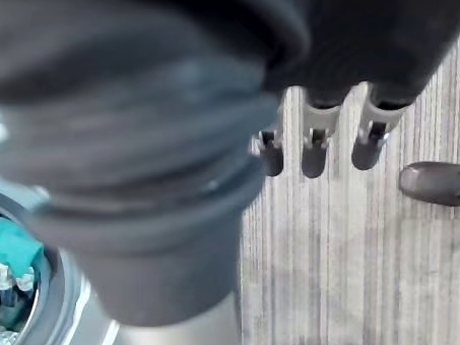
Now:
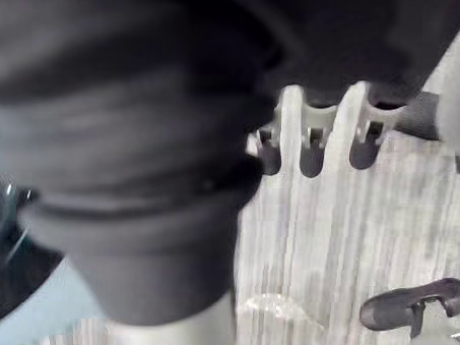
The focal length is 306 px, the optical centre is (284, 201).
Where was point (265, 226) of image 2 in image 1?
[297, 297]
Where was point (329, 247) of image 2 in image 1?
[364, 316]
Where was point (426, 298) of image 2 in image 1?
out of view
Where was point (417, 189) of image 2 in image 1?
[448, 251]
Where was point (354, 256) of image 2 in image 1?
[392, 325]
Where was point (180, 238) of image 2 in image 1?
on the gripper
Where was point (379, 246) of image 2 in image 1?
[416, 313]
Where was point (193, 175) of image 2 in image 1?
on the gripper
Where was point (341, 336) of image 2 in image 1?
out of view
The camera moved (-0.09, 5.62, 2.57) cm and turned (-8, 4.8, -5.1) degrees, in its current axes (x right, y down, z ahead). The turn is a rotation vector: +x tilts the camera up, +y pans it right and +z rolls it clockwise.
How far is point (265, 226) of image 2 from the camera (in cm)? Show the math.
In image 1: (297, 297)
Lens distortion: small
Corrected for the turn = (297, 297) rotated by (8, -4.8, 5.1) degrees = (265, 251)
Disparity in y = 251 - 226 = 25 px
Pixels from centre = 251 - 201 = 50 px
Depth = (focal length * move down - pixels from centre * move ahead) / disparity = (306 * 5.62 - 50 * 2.57) / 25 = (1719.72 - 128.5) / 25 = 1591.22 / 25 = 63.6 cm
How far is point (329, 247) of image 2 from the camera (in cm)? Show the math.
In image 1: (364, 316)
Lens distortion: small
Corrected for the turn = (364, 316) rotated by (8, -4.8, 5.1) degrees = (326, 273)
Disparity in y = 273 - 247 = 26 px
Pixels from centre = 273 - 201 = 72 px
Depth = (focal length * move down - pixels from centre * move ahead) / disparity = (306 * 5.62 - 72 * 2.57) / 26 = (1719.72 - 185.04) / 26 = 1534.68 / 26 = 59.0 cm
